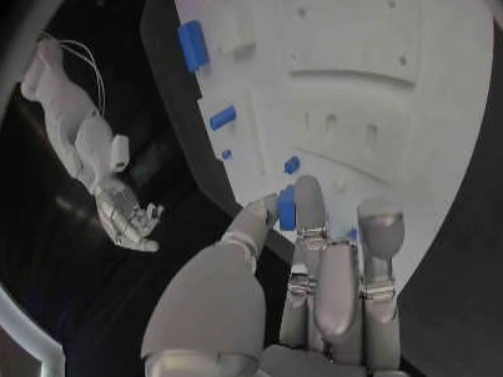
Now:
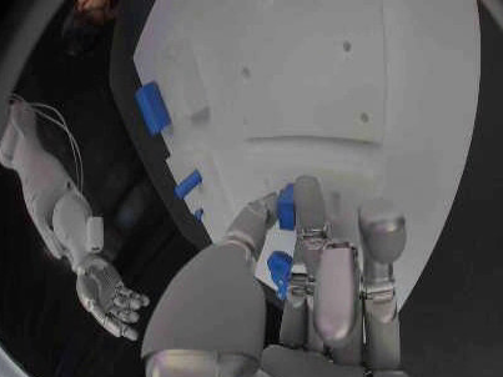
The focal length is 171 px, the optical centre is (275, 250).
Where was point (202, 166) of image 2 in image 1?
[238, 103]
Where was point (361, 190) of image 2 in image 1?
[396, 125]
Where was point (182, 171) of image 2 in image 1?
[216, 107]
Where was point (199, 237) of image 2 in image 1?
[220, 189]
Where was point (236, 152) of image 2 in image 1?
[277, 88]
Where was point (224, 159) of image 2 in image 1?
[263, 95]
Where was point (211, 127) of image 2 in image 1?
[254, 64]
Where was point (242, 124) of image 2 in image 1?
[289, 58]
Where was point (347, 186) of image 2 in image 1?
[384, 121]
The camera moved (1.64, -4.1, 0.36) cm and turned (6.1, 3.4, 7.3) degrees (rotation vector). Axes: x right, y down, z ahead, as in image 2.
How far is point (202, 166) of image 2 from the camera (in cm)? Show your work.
Same point in image 1: (238, 103)
Lens distortion: too large to triangulate
Depth by eye ≈ 19.7 cm
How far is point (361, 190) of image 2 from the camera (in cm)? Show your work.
Same point in image 1: (396, 125)
Lens distortion: too large to triangulate
Depth by eye ≈ 10.5 cm
